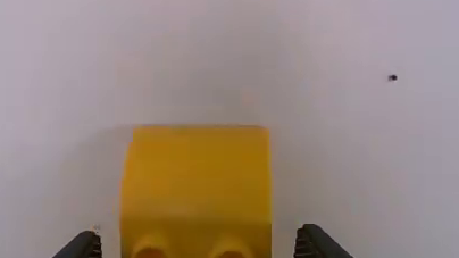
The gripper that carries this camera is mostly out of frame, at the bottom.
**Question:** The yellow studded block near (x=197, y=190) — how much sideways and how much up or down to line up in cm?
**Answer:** Left 0.0 cm / up 1.6 cm.

